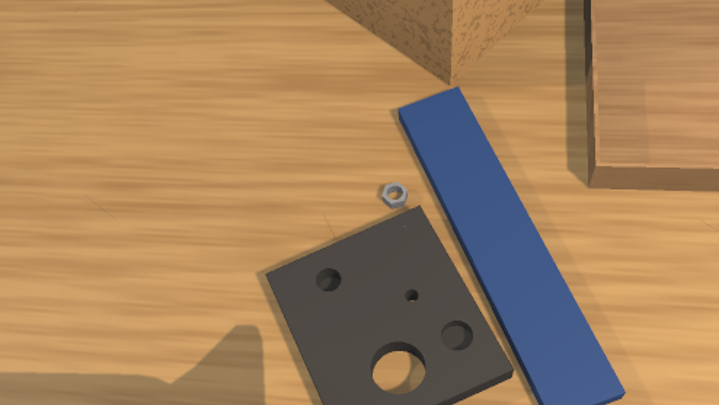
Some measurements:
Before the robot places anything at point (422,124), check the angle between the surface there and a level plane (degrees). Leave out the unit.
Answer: 0
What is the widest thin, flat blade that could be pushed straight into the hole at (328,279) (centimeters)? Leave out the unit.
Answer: 1
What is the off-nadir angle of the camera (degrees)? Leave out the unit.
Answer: 30
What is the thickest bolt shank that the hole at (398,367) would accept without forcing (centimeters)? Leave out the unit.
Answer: 2
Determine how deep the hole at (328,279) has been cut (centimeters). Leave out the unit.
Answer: 1
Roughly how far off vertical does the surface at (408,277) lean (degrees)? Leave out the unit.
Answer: 90
